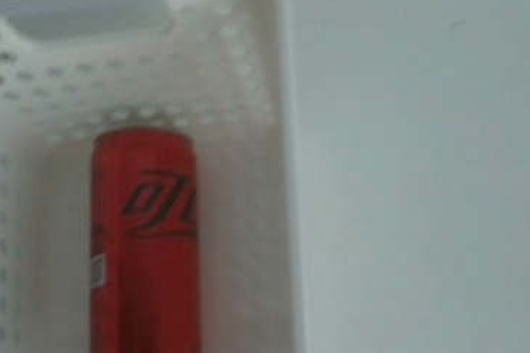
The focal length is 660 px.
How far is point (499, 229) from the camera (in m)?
0.39
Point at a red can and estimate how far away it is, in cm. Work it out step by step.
Position in the image: (144, 198)
Opposite edges: (91, 268), (198, 268)
Span in pixels = 198 - 91 = 107 px
Real span ≈ 5.2 cm
Distance = focal length * real span / span in pixels = 660 * 5.2 / 107 = 32.1 cm
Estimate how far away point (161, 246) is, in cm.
33.1
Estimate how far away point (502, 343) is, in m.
0.38
